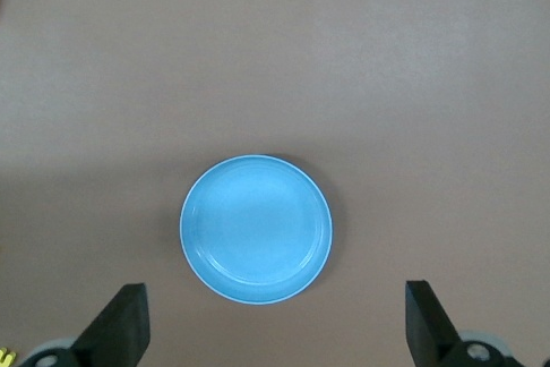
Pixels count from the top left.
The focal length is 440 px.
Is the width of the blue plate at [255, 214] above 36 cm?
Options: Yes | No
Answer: No
